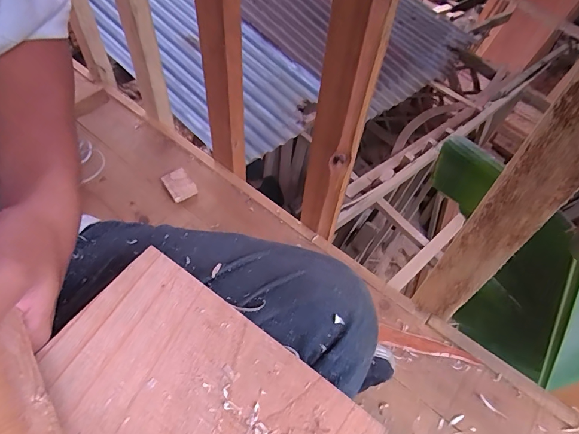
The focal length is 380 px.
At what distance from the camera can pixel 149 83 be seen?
0.685 metres

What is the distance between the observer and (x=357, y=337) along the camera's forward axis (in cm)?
28.5

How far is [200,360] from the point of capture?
0.821 feet

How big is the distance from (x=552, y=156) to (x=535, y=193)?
0.037 metres

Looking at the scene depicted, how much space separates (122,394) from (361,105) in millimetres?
342

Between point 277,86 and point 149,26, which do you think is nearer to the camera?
point 149,26

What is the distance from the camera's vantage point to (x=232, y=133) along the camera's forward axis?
2.007ft

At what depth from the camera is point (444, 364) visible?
481 mm

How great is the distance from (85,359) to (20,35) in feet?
0.823

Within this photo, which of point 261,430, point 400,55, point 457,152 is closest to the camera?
point 261,430

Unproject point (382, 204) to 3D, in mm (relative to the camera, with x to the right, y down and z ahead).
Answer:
(434, -61, 1794)

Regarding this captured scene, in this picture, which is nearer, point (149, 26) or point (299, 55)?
point (149, 26)

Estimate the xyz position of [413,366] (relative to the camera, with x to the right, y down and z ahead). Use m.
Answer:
(0.155, 0.188, 0.481)

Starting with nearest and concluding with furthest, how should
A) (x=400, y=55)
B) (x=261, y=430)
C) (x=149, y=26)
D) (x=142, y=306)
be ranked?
(x=261, y=430), (x=142, y=306), (x=149, y=26), (x=400, y=55)

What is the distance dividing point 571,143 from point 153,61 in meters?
0.618

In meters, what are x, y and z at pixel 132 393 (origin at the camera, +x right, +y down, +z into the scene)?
(-0.098, 0.110, 0.238)

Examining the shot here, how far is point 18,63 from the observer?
299mm

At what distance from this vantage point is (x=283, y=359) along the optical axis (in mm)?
255

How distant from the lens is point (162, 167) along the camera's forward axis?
0.678 metres

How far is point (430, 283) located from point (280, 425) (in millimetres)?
315

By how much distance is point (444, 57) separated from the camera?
2426 mm

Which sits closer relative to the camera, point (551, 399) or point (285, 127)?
point (551, 399)

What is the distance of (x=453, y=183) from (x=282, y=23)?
6.391 ft
